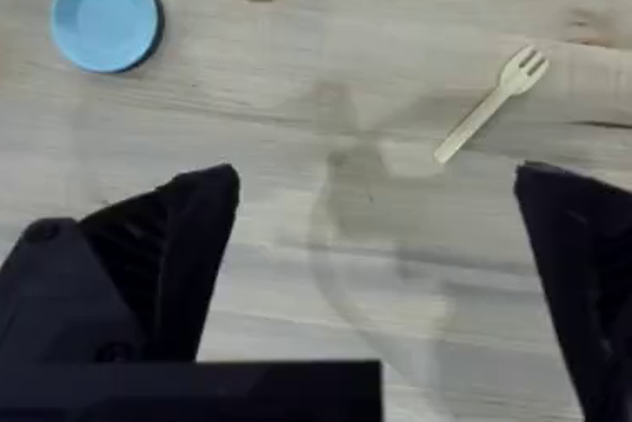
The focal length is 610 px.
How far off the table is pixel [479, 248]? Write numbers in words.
Zero centimetres
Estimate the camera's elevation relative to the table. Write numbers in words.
Forty-six centimetres
